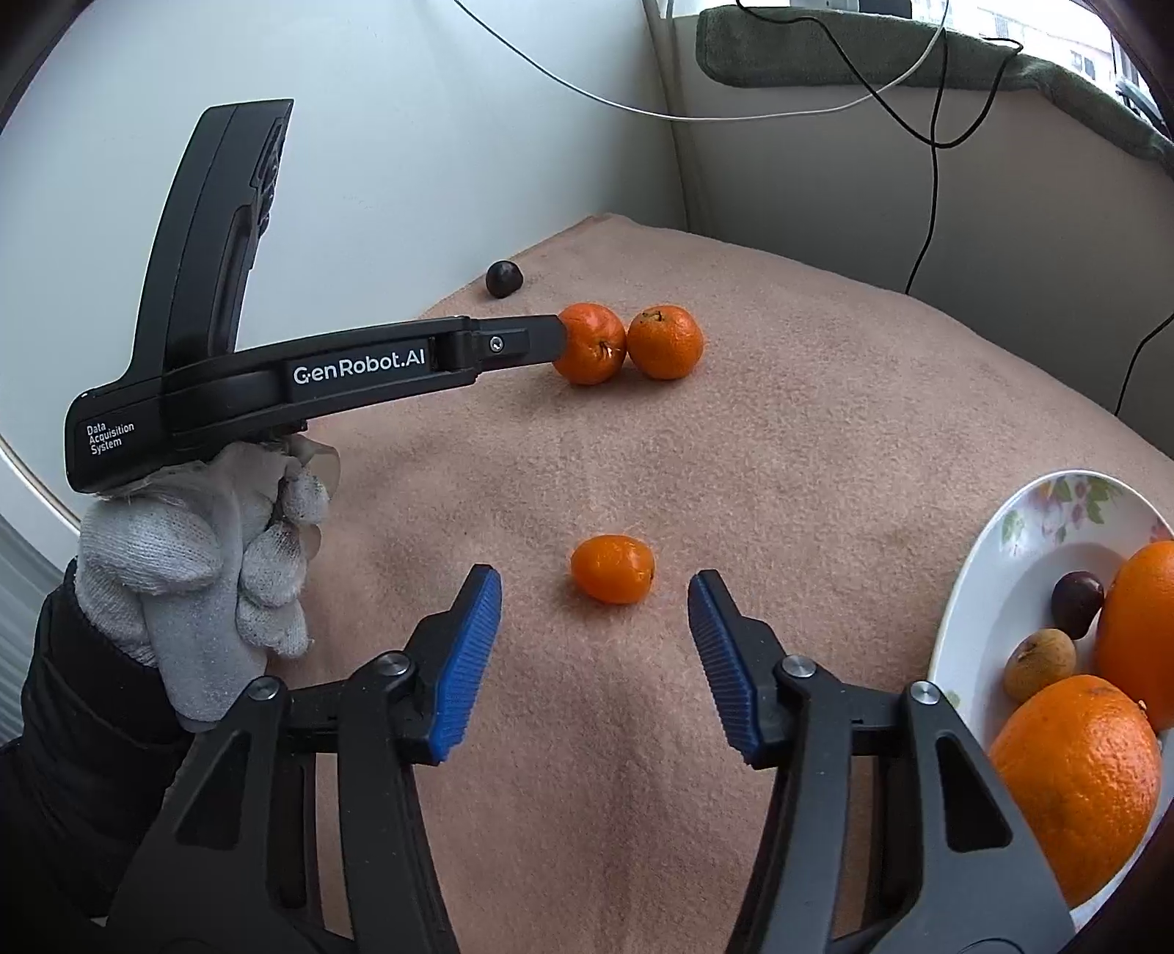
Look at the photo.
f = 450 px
### how wide would u say the small orange fruit at x=613, y=568 is
(in cm)
3 centimeters

### closer one? the small orange fruit at x=613, y=568 / the small dark fruit at x=503, y=276
a. the small orange fruit
b. the small dark fruit
a. the small orange fruit

### Not the pixel distance, the real one: how far is the small orange fruit at x=613, y=568 from the small dark fruit at x=503, y=276?
a. 46 centimeters
b. 24 centimeters
b. 24 centimeters

